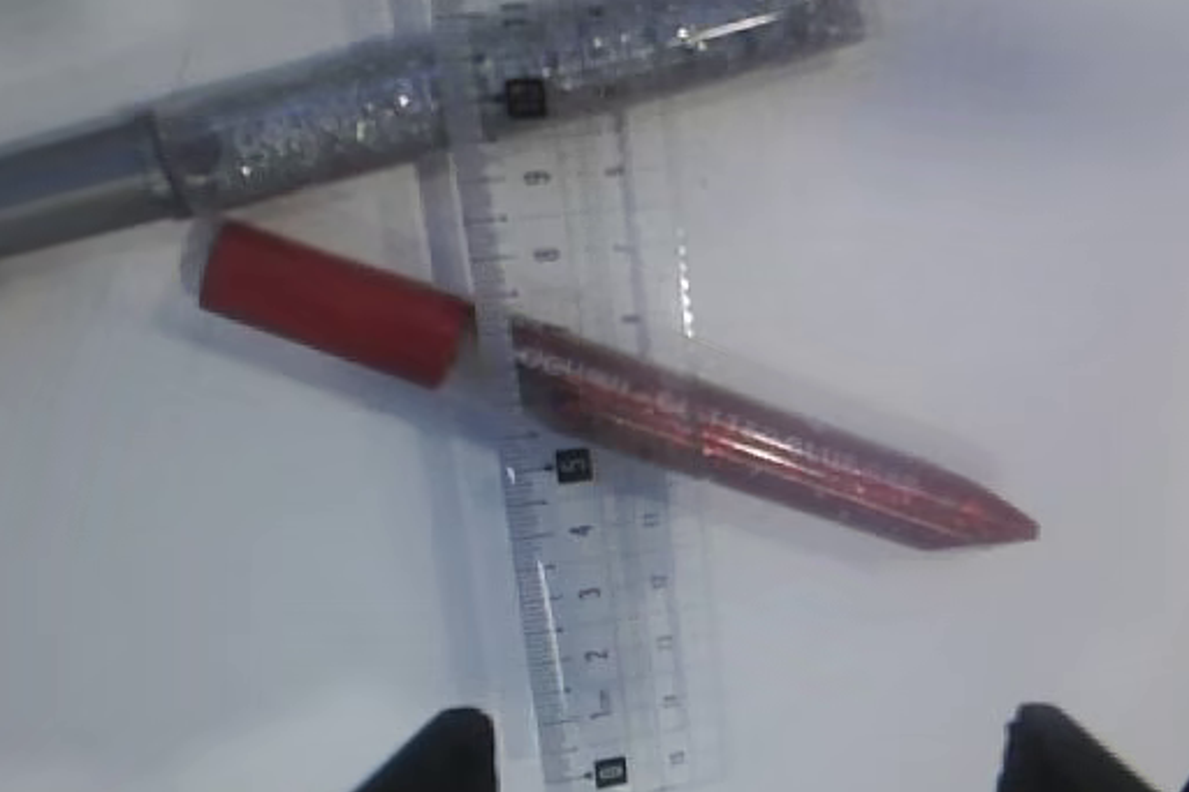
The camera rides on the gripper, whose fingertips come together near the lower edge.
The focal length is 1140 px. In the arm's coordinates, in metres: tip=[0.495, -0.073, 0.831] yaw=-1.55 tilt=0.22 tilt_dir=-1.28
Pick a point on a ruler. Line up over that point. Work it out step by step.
Ruler: at (578, 550)
Spot straight below the gripper: (655, 558)
Error right in the picture: about -0.012 m
Error up in the picture: about 0.002 m
Picture right, in the arm's axes = (cos(yaw), sin(yaw)) = (cos(-1.55), sin(-1.55)) = (0.021, -1.000)
Picture up, in the arm's axes = (-sin(yaw), cos(yaw)) = (1.000, 0.021)
Move = error right * picture right + error up * picture up = -0.012 * (0.021, -1.000) + 0.002 * (1.000, 0.021) = (0.002, 0.012) m
Target = tip + move = (0.495, -0.073) + (0.002, 0.012) = (0.497, -0.061) m
Length of the move = sqrt(0.002^2 + 0.012^2) = 0.012 m
Already lined up (within 0.02 m)? 0.012 < 0.02, so yes
